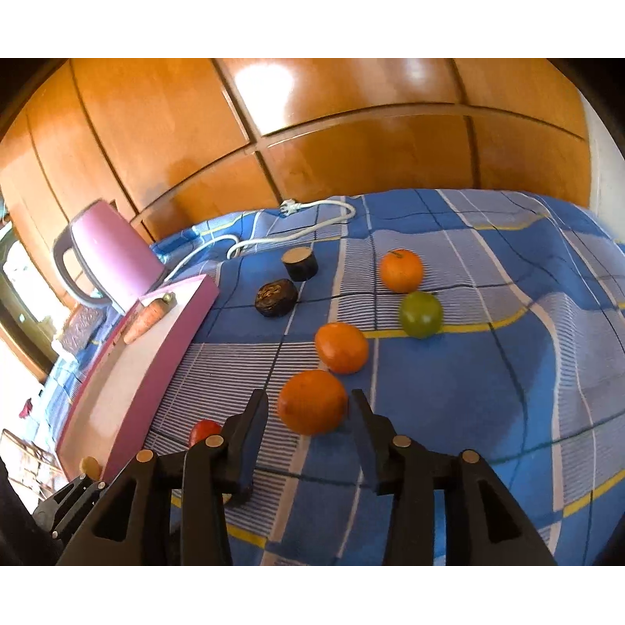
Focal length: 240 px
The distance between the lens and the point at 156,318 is 30.0 centimetres.
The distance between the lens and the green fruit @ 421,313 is 14.9 centimetres.
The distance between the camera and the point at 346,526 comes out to 9.3 centimetres.
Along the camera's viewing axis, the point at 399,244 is 24.7 centimetres out.
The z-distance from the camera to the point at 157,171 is 38.1 centimetres.
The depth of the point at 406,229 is 26.3 centimetres.
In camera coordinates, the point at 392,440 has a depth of 7.7 centimetres.
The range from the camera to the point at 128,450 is 14.6 centimetres.
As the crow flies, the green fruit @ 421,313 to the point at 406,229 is 16.8 centimetres.
